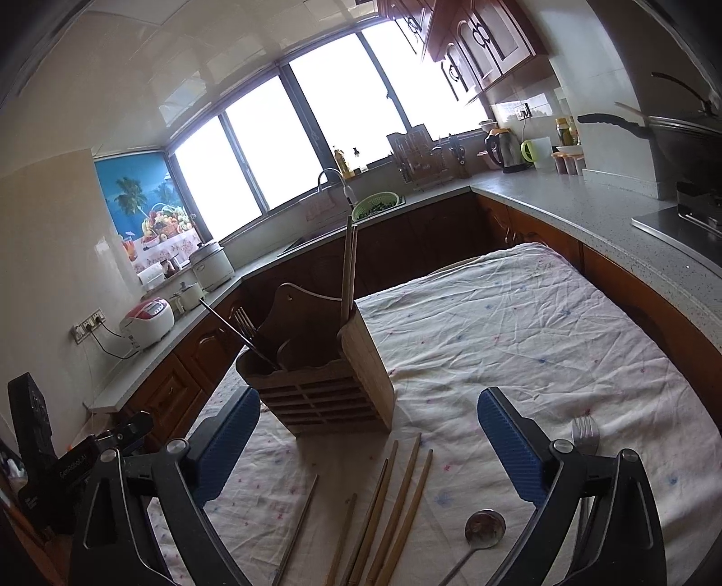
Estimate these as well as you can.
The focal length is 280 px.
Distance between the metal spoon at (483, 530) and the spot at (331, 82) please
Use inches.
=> Approximately 95.6 inches.
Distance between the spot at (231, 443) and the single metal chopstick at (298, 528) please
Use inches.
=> Approximately 8.9 inches.
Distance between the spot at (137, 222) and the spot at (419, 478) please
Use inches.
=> Approximately 92.5 inches.
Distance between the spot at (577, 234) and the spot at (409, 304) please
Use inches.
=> Approximately 15.1 inches.
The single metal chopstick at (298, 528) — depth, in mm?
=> About 218 millimeters.
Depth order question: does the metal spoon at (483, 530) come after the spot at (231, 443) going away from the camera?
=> yes
